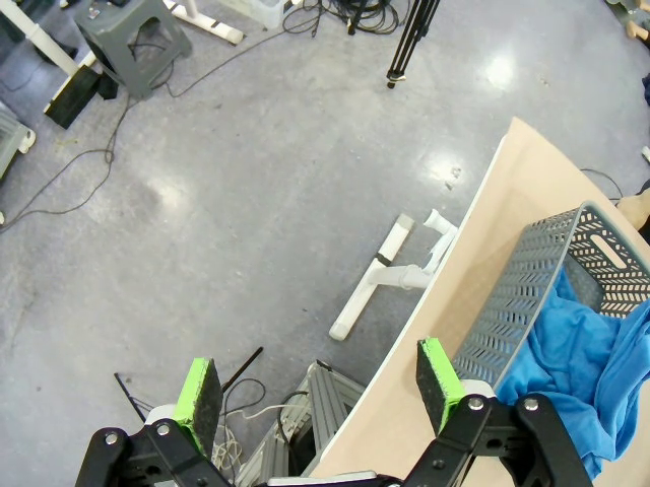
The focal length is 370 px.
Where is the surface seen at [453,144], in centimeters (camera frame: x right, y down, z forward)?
(51.8, -41.5, 137.3)

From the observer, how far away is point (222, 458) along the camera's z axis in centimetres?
122.1

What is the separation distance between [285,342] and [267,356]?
86 millimetres

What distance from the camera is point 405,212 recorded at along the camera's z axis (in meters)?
1.343

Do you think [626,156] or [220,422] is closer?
[220,422]

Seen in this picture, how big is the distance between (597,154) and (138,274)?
2166 millimetres

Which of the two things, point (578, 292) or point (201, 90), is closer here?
point (578, 292)

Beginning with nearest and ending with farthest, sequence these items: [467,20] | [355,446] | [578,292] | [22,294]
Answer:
[355,446] → [578,292] → [22,294] → [467,20]

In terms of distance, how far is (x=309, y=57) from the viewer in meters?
1.352

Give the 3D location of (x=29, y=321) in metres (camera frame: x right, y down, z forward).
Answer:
(-1.275, 0.317, 1.203)

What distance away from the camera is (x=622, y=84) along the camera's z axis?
151.5cm

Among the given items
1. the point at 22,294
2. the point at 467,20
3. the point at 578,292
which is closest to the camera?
the point at 578,292

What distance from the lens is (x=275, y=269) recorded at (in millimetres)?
1298

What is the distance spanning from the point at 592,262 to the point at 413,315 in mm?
289

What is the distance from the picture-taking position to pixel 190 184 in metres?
1.288

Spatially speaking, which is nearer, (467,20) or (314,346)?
(314,346)

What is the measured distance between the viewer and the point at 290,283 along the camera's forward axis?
130.0 centimetres

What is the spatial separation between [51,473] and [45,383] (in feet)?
1.689

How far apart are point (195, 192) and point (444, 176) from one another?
94.7 cm

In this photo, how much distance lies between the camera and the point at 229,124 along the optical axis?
131.1 centimetres

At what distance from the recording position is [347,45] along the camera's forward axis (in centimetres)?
136.7

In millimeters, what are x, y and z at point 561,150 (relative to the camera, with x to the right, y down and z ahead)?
(1107, -455, 1425)

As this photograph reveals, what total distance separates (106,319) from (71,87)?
3.271 feet
